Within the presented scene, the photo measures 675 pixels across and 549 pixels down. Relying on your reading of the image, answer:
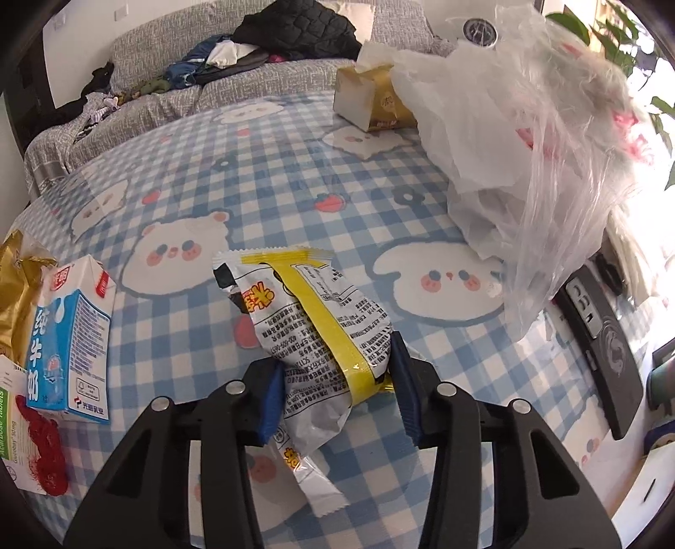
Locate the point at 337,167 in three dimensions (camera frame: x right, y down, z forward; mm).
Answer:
(-7, -103, 233)

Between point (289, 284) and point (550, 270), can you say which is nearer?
point (289, 284)

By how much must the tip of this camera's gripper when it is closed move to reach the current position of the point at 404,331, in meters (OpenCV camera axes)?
(0.034, -0.004, 0.016)

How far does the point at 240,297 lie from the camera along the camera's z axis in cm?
9.2

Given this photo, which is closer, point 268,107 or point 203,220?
point 203,220

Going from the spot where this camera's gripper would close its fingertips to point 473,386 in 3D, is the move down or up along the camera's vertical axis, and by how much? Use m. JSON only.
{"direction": "down", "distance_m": 0.028}

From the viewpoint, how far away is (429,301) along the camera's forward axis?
157mm

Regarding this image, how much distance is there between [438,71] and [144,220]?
0.290 meters

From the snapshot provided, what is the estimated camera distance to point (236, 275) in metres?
0.090

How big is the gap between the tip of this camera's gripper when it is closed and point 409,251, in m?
0.086

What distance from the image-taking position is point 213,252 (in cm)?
16.8

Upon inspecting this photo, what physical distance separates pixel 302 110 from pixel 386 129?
0.130 metres

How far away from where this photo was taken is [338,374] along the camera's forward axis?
89 mm

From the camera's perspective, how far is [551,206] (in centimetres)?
11.0

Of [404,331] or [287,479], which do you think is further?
[404,331]

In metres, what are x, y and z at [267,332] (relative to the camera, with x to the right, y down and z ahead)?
(-0.028, 0.021, 0.090)

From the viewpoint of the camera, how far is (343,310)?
10.1 cm

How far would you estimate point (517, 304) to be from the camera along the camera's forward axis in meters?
0.132

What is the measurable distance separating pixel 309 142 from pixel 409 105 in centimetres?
12.4

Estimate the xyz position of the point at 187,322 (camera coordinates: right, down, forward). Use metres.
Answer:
(-0.096, 0.029, 0.138)

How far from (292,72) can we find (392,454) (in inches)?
39.48

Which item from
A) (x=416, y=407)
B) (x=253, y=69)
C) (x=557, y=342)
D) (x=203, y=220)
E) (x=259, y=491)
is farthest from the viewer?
(x=253, y=69)

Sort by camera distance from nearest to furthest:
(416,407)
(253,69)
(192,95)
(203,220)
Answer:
(416,407), (203,220), (192,95), (253,69)

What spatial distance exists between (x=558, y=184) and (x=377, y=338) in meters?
0.134

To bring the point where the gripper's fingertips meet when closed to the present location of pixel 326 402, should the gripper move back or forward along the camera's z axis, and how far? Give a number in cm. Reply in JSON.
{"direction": "back", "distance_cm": 3.9}

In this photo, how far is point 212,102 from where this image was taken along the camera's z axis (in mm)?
647

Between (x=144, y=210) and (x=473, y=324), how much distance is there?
29.5 cm
